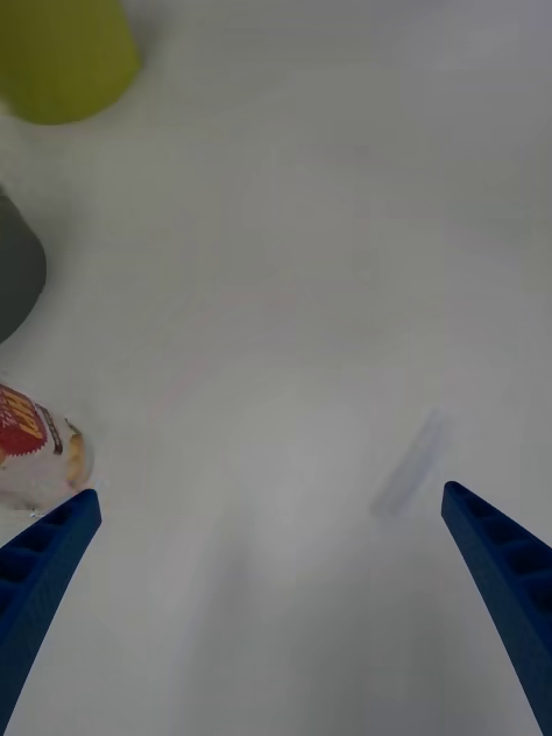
Find the depth of the worktop at (324, 227). Report lengths in metres.
approx. 0.382m
The spot at (69, 492) — depth (metres)?
approx. 0.313m
What distance is the spot at (481, 181) from the camera at (metres)?
approx. 0.380m
Could you tell me how far apart the spot at (86, 40) and the worktop at (324, 227) really are (metres)?
approx. 0.280m
please estimate depth for the spot at (27, 363)
Report lengths in metres.
approx. 0.367m
Which is nearest the camera out of the spot at (86, 40) and the spot at (494, 424)?
the spot at (494, 424)
Let me know the depth of the spot at (245, 537). Report lengths in metres.
approx. 0.304m
